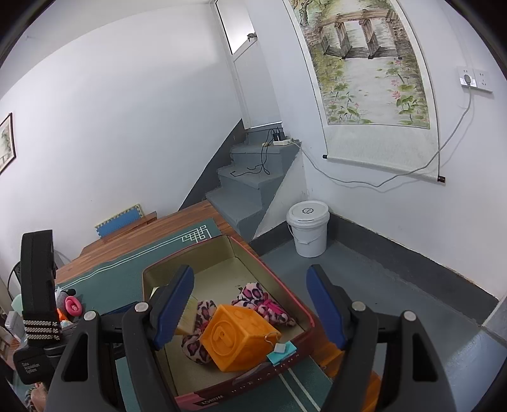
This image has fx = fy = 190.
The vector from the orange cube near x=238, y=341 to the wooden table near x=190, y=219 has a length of 50.9 cm.
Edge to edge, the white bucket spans 27.3 cm.
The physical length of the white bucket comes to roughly 43.7 cm.
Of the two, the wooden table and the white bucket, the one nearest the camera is the wooden table.
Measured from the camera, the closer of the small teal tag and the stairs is the small teal tag.
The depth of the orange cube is 15.1 cm.
